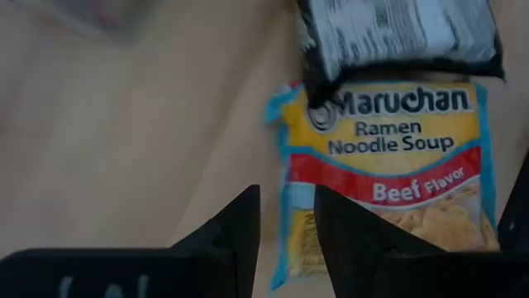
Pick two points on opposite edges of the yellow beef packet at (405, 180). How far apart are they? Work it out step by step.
Physical size: about 12.9 cm
Opposite edges: (281, 186), (493, 176)
Size in pixels = sqrt((493 - 281)^2 + (186 - 176)^2) = 212 px
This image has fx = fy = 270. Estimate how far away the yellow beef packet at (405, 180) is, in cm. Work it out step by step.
Distance = focal length * physical size / size in pixels = 270 * 12.9 / 212 = 16.4 cm
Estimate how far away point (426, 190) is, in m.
0.153
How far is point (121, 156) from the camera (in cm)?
17.7
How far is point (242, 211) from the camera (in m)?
0.078
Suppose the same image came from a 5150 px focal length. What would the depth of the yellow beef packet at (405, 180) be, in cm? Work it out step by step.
Distance = focal length * physical size / size in pixels = 5150 * 12.9 / 212 = 313.4 cm
